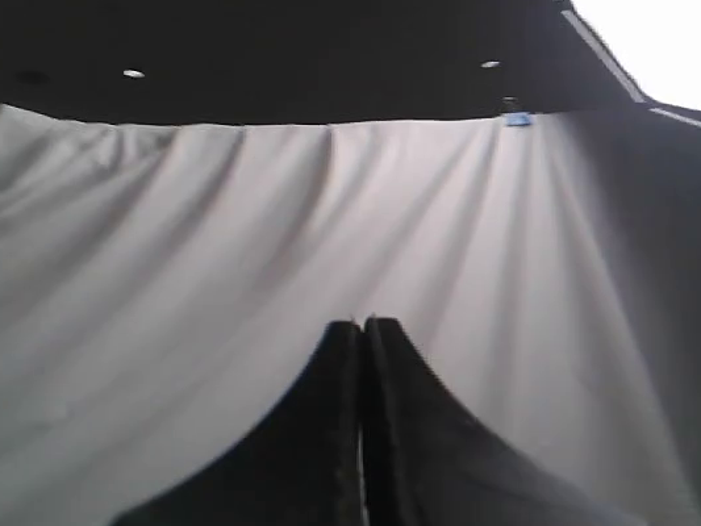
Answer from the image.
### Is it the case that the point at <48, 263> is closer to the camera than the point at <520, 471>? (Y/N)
N

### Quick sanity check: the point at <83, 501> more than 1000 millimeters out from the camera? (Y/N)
N

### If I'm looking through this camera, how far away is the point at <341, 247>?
I'd say 995 millimeters.

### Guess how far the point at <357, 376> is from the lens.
96 millimeters or so.

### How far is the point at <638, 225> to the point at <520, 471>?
Just about 1083 millimeters.

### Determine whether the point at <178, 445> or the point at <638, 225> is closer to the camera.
It looks like the point at <178, 445> is nearer.

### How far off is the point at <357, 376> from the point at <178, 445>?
Just about 843 millimeters.

